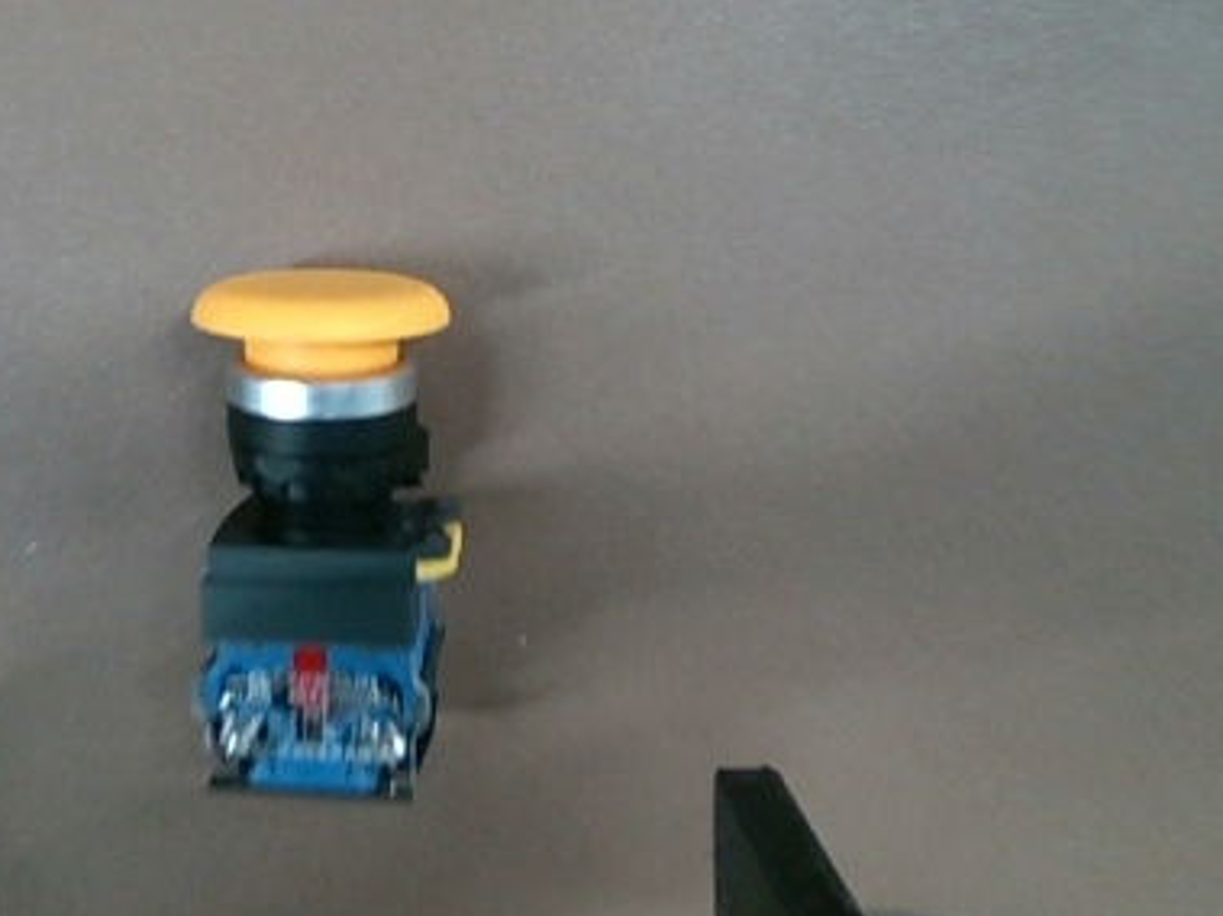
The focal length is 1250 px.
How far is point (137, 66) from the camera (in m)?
0.21
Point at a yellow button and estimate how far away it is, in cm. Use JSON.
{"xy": [317, 320], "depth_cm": 18.1}
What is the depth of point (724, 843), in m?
0.14
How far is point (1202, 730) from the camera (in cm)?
20.4
